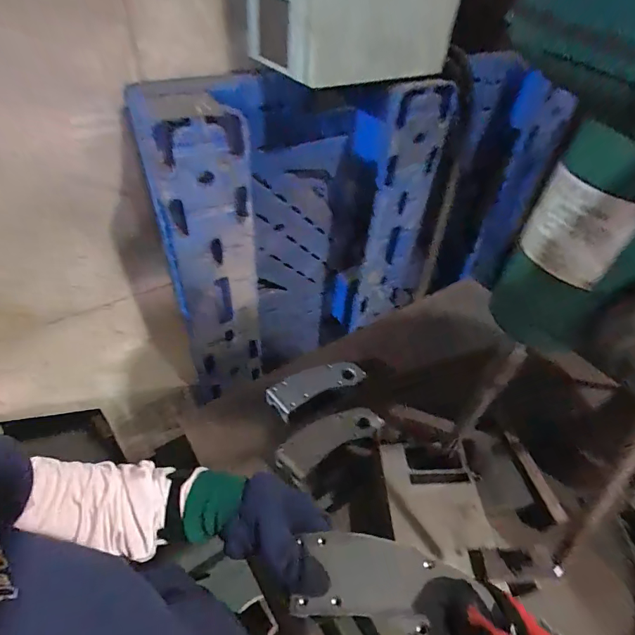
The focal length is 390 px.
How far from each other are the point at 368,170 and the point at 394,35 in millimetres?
246

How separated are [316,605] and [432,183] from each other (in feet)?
2.65

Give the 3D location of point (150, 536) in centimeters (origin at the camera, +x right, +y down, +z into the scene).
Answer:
(-15.3, 20.1, 35.9)

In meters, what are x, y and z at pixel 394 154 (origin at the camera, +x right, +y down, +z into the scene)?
(0.149, -0.314, 0.757)

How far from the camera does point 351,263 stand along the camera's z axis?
1.06 metres

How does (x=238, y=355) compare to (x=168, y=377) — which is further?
(x=168, y=377)

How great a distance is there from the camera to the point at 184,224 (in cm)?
65.4

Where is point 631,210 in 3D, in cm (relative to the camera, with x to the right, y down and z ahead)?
(17.7, -6.0, 22.2)

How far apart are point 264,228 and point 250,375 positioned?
0.35 metres

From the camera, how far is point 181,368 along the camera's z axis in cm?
103.2

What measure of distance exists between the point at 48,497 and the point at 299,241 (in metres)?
0.72

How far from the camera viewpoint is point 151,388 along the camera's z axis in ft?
3.40

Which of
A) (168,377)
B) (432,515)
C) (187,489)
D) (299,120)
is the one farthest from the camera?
(168,377)

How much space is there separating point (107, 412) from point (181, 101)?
779mm

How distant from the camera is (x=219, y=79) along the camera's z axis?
60.5 cm

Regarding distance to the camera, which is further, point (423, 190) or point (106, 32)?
point (423, 190)

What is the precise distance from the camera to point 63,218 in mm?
665

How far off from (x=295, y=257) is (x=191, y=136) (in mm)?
465

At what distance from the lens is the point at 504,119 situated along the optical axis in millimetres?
988

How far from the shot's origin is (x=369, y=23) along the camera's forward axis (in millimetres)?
660

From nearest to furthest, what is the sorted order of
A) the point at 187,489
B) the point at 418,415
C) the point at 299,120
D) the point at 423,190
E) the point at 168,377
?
1. the point at 187,489
2. the point at 418,415
3. the point at 299,120
4. the point at 423,190
5. the point at 168,377

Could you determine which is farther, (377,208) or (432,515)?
(377,208)

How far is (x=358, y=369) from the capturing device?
2.478ft
